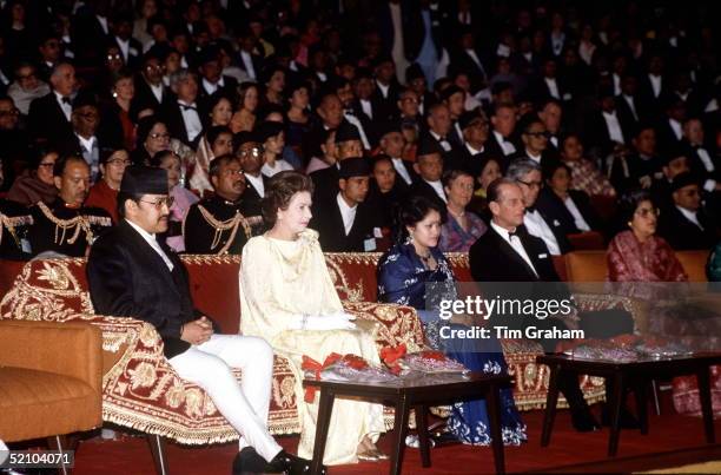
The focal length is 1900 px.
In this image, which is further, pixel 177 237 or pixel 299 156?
pixel 299 156

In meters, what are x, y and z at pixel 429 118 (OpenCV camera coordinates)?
(0.66, -1.14, 18.17)

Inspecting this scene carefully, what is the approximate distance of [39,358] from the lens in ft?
28.0

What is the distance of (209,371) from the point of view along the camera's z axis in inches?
341

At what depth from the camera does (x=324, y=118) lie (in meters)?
17.6

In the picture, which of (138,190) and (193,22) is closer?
(138,190)

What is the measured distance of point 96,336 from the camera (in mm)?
8361

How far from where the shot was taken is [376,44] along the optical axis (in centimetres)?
2137

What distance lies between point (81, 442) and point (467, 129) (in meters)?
8.22

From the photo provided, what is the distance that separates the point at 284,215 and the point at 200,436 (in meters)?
1.46

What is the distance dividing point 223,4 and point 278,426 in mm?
11951

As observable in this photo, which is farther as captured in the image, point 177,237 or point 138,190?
point 177,237

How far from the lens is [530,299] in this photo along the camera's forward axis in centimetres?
1147

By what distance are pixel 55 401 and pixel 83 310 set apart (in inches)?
58.7

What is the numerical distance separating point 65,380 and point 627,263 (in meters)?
5.60

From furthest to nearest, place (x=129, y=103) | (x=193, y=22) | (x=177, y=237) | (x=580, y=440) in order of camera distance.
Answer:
(x=193, y=22), (x=129, y=103), (x=177, y=237), (x=580, y=440)

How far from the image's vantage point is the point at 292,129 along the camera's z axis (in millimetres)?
17231

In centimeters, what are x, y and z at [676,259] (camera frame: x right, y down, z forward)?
(225, 16, 1356)

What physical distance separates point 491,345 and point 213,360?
2.39 meters

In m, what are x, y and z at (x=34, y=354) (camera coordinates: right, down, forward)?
(-1.46, 0.52, 8.55)

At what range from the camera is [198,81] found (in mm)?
17349

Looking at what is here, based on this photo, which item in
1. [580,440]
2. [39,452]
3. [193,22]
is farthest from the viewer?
[193,22]

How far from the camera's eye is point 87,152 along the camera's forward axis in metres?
14.5
